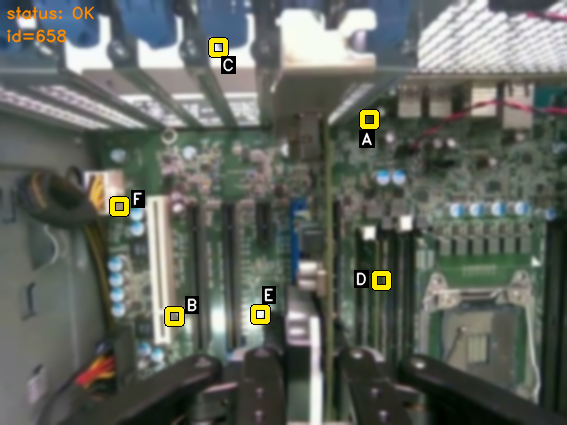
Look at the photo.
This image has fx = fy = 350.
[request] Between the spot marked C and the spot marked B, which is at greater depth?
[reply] the spot marked B
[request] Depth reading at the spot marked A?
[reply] 20.9 cm
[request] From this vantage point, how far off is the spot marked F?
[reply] 20.0 cm
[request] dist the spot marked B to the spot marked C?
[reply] 16.1 cm
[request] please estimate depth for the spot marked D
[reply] 21.5 cm
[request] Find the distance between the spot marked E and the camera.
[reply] 21.6 cm
